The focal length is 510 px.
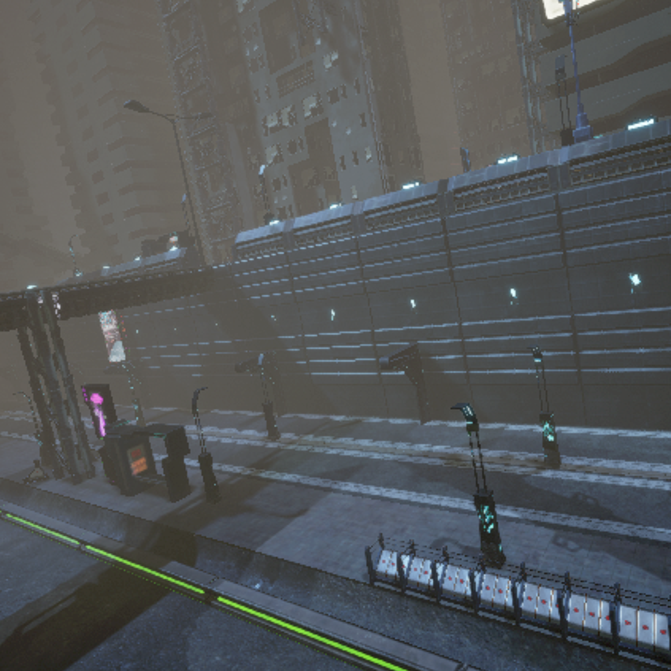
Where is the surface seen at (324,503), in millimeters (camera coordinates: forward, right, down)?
(23189, -475, 7590)

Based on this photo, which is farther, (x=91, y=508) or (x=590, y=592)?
(x=91, y=508)

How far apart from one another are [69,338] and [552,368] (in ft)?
170

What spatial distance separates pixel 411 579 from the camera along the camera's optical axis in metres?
16.2

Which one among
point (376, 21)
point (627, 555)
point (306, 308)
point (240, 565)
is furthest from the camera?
point (376, 21)

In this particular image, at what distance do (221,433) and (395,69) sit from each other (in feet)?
126

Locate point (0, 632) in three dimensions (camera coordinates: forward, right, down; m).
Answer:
(20.17, -12.92, 11.45)

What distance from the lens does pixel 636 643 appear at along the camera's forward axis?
1236 centimetres

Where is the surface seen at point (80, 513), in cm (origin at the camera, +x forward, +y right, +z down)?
(2879, -1419, 987)

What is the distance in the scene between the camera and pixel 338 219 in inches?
1285

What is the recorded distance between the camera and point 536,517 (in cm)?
1885

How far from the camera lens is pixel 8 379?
6720 centimetres

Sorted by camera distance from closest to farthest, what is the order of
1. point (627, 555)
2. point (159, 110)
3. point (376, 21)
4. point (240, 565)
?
point (627, 555)
point (240, 565)
point (376, 21)
point (159, 110)

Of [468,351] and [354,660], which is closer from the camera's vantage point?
[354,660]

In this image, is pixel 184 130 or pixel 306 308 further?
pixel 184 130

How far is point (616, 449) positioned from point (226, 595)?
58.3ft

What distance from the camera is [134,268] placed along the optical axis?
47462mm

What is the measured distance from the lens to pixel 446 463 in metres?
24.8

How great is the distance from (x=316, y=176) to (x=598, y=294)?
3420 centimetres

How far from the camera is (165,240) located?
161 feet

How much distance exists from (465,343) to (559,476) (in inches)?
368

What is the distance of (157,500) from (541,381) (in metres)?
21.2

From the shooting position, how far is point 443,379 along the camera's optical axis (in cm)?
3013
